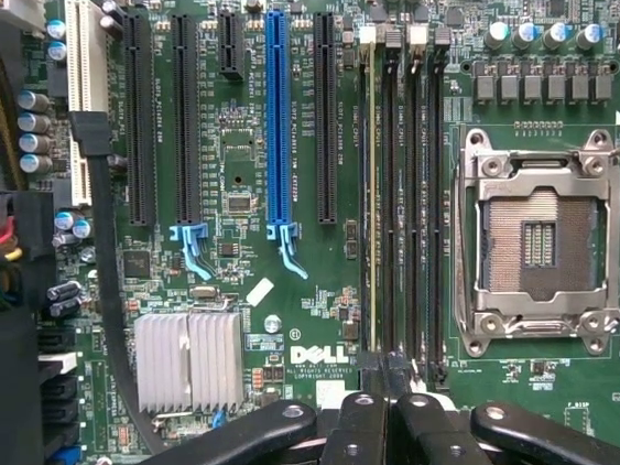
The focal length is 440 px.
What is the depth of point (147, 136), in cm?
19.1
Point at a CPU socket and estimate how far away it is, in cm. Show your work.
Pixel: (536, 214)
Opposite edges: (536, 151), (539, 337)
Apparent span = √((539 − 536)² + (337 − 151)²) = 186 px
Physical span ≈ 8.4 cm
Depth = focal length × physical span / apparent span = 440 × 8.4 / 186 = 19.9 cm
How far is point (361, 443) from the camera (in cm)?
8.8
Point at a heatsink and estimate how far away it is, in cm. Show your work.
Pixel: (189, 354)
Opposite edges: (137, 363), (242, 361)
Apparent span = √((242 − 137)² + (363 − 361)²) = 105 px
Physical span ≈ 4.5 cm
Depth = focal length × physical span / apparent span = 440 × 4.5 / 105 = 18.9 cm
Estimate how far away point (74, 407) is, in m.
0.199
